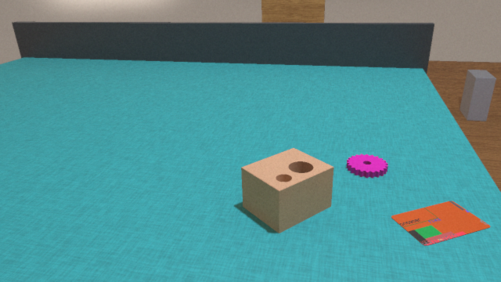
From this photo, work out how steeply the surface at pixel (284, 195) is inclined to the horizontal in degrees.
90
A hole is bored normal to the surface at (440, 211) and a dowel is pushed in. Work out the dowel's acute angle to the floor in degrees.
90
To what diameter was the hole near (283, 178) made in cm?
1.7
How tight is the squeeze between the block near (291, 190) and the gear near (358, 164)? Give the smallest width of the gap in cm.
7.9
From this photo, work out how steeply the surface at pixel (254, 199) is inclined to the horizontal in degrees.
90
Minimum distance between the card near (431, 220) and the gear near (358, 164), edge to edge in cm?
7.8
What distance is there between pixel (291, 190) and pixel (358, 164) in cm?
16.6
